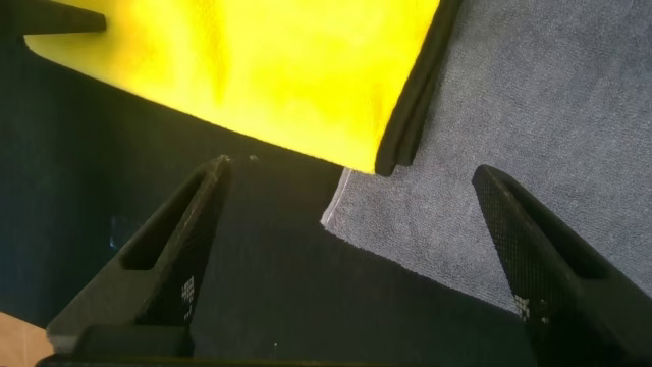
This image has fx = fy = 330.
**Is the spot at x=545, y=286 less than 5.2cm from the camera?
1) Yes
2) No**
2)

**How far away from the viewer does the spot at x=467, y=255 sit?
1) 36.2cm
2) 22.9cm**
2)

**I'm checking: the spot at x=128, y=217 further than 47cm from the camera?
1) Yes
2) No**
2)

